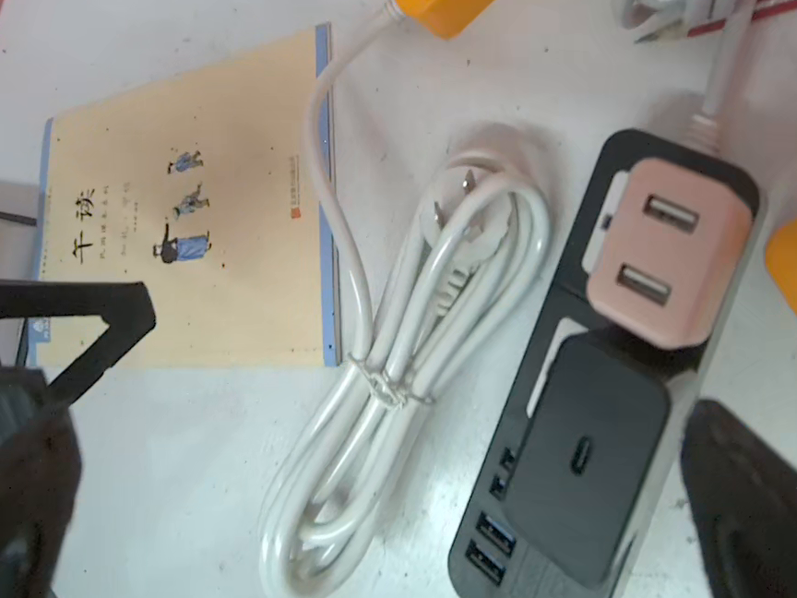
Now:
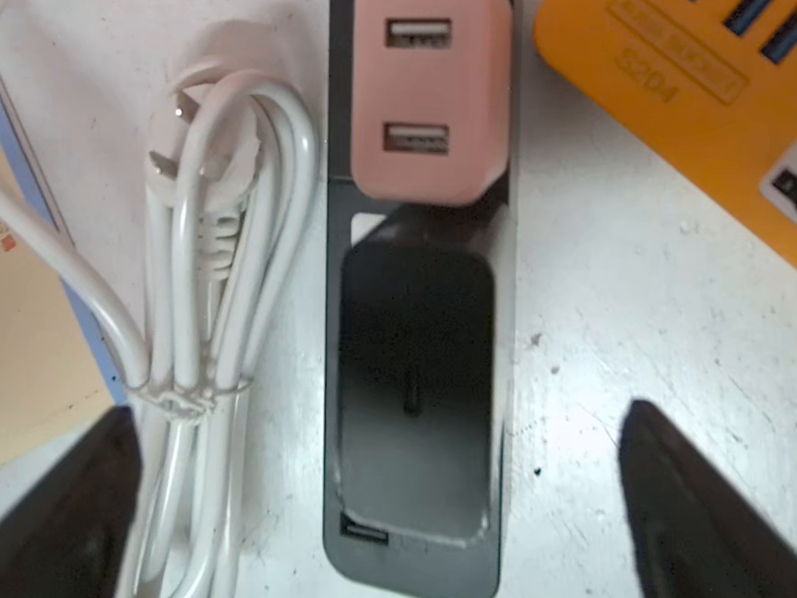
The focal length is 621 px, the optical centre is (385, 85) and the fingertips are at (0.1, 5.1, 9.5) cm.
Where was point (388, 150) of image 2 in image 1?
[618, 283]
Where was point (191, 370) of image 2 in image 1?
[398, 368]
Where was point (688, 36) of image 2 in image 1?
out of view
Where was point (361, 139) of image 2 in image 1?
[600, 267]
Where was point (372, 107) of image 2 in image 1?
[616, 248]
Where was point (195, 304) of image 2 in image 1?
[419, 322]
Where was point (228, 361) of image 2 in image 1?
[424, 377]
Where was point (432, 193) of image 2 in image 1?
[641, 329]
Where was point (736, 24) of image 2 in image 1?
out of view
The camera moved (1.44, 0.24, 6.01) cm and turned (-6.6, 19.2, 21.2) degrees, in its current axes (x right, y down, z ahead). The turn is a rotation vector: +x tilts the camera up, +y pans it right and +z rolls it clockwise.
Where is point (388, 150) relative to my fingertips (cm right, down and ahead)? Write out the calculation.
Same point in image 1: (618, 283)
Lens distortion: small, but non-square pixels can throw off triangulation
Depth ~ 12.1 cm
Right of the camera = (x - centre x) * depth / focal length = (388 - 385) * 12.1 / 621 = 0.1 cm
Down from the camera = (y - centre y) * depth / focal length = (150 - 85) * 12.1 / 621 = 1.3 cm
From the fingertips = (right, down, depth) - fingertips = (0.1, 1.3, 12.1) - (0.1, 5.1, 9.5) = (0.0, -3.8, 2.6) cm
If I closed now, would that point be between the fingertips? no
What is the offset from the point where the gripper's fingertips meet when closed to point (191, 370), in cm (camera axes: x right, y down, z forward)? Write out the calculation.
Same point in image 1: (398, 368)
Lens distortion: small, but non-square pixels can throw off triangulation
Depth ~ 18.0 cm
Right of the camera ~ -5.6 cm
Down from the camera ~ 7.7 cm
From the fingertips = (right, down, depth) - fingertips = (-5.6, 7.7, 18.0) - (0.1, 5.1, 9.5) = (-5.7, 2.6, 8.5) cm
If I closed now, would that point be between the fingertips? no
